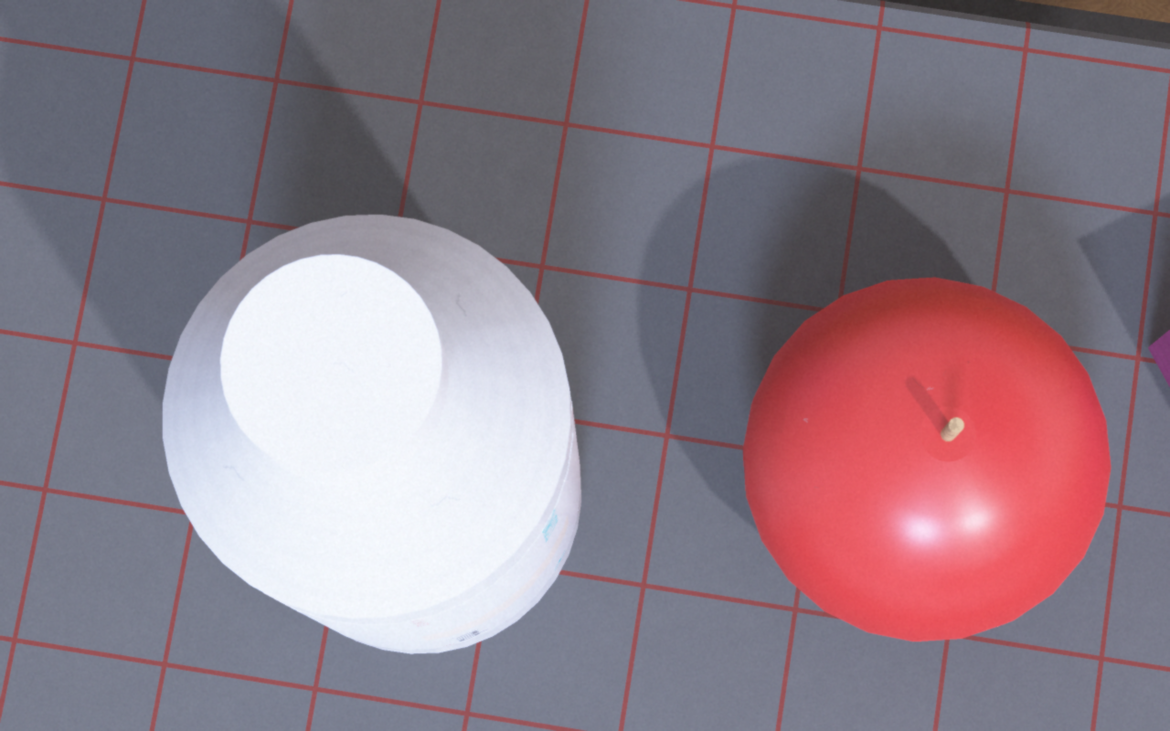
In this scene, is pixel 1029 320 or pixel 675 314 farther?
pixel 675 314

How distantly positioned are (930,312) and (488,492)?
101mm

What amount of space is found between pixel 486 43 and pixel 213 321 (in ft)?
0.454

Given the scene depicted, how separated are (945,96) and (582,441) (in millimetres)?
102

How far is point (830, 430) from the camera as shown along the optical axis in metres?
0.398

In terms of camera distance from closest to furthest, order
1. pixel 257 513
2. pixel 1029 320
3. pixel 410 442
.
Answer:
1. pixel 410 442
2. pixel 257 513
3. pixel 1029 320

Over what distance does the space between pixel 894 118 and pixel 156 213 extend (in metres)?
0.150

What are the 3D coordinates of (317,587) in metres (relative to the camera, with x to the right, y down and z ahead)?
(-0.040, 0.033, 0.345)

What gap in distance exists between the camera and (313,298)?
31.4cm

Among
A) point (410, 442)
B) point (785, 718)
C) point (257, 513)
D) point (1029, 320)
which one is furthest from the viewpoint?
point (785, 718)

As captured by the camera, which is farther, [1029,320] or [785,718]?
[785,718]

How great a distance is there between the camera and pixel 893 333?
401 mm

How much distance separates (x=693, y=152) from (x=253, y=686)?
13.7 cm

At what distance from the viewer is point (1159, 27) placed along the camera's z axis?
128.8cm

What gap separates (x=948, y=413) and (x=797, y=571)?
0.042 metres

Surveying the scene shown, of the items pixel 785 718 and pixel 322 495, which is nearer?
pixel 322 495

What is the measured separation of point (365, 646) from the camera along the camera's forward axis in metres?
0.448

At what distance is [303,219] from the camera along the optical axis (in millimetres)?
464

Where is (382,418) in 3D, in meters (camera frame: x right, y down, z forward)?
(-0.027, 0.007, 0.311)

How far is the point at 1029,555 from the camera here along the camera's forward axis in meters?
0.398

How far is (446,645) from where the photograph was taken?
1.418 ft

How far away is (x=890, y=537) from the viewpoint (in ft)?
1.293

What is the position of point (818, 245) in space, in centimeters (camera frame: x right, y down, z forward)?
(4.7, -2.4, 46.1)
